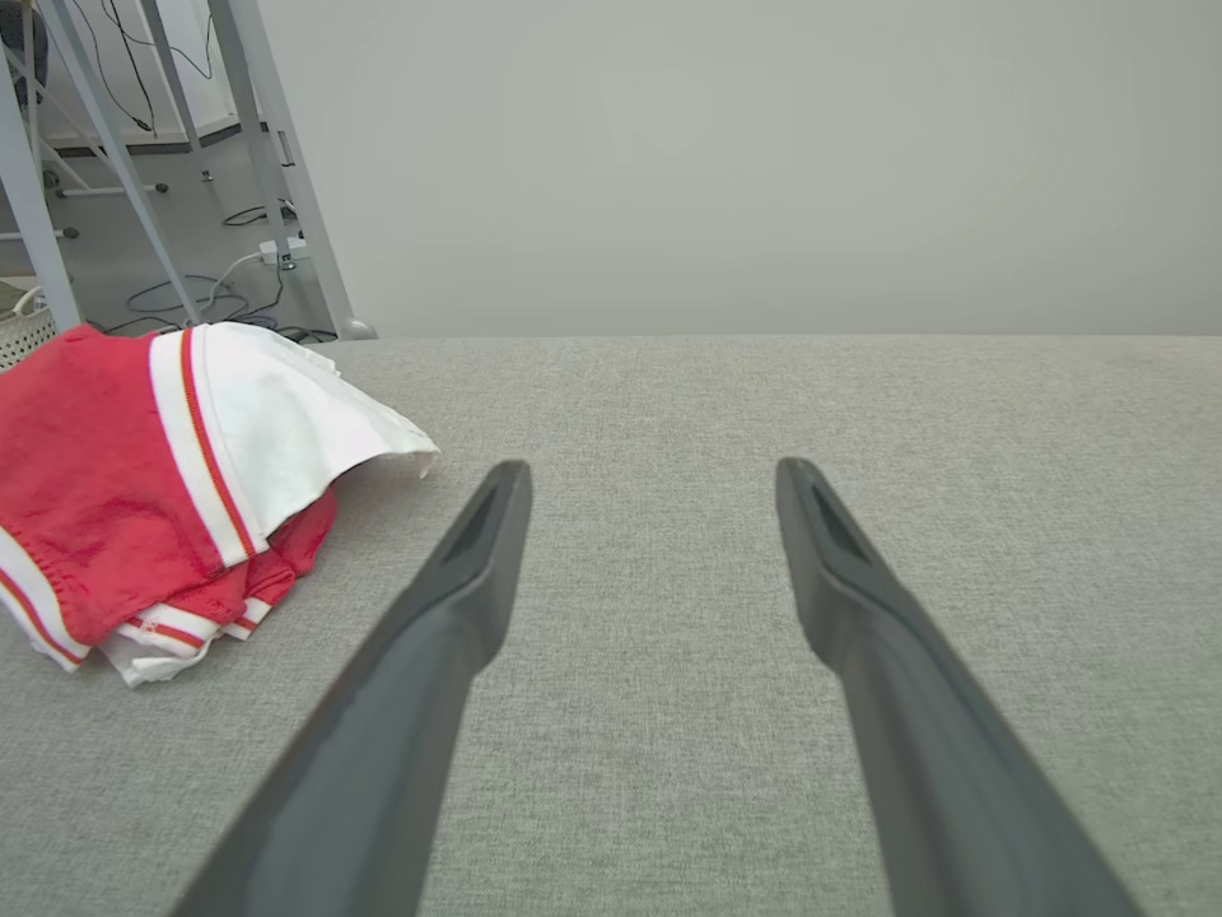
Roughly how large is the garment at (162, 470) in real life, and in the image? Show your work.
Real size ≈ 13.4 cm
Edges: (43, 345), (282, 596)
Size in the image = √((282 - 43)² + (596 - 345)²) = 347 px
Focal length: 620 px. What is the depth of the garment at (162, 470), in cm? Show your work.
Distance from the camera = focal length × real size / size in the image = 620 × 13.4 / 347 = 23.9 cm
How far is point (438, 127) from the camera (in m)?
0.593
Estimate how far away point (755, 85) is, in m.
0.543
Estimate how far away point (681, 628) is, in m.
0.247
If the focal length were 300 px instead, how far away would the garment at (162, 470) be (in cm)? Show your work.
Distance from the camera = focal length × real size / size in the image = 300 × 13.4 / 347 = 11.6 cm
